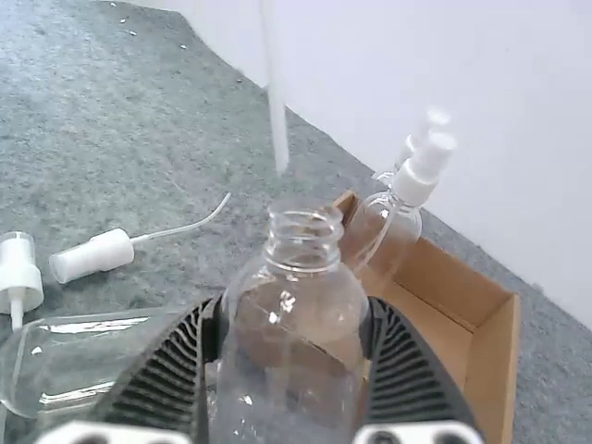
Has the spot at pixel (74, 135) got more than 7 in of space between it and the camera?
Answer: Yes
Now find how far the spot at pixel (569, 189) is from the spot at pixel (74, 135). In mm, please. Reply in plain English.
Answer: Straight-line distance, the spot at pixel (74, 135) to the spot at pixel (569, 189): 445 mm.
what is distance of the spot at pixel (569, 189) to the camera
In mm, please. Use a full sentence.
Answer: The estimated depth of the spot at pixel (569, 189) from the camera is 397 mm.
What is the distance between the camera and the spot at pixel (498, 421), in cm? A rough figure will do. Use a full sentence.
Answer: The distance from the camera to the spot at pixel (498, 421) is 22 cm.
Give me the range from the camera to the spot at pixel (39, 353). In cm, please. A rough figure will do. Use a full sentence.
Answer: The estimated depth of the spot at pixel (39, 353) from the camera is 20 cm.
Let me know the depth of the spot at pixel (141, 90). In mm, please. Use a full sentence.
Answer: The distance from the camera to the spot at pixel (141, 90) is 447 mm.
